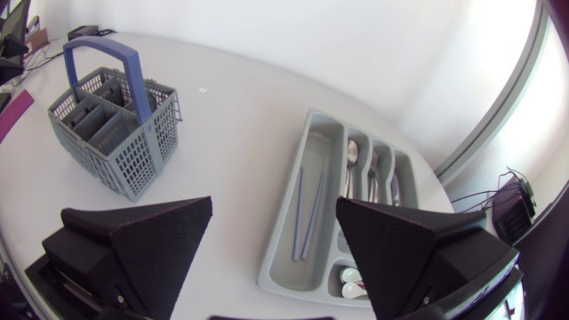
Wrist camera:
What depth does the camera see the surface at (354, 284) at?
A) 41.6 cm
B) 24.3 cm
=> B
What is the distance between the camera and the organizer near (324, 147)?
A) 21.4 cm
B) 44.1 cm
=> B
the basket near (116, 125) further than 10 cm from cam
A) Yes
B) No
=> A
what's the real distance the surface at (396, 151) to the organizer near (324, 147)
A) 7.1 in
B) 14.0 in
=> A
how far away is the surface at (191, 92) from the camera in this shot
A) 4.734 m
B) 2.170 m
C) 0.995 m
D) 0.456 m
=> D
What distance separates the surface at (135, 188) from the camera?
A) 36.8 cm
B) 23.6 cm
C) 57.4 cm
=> B
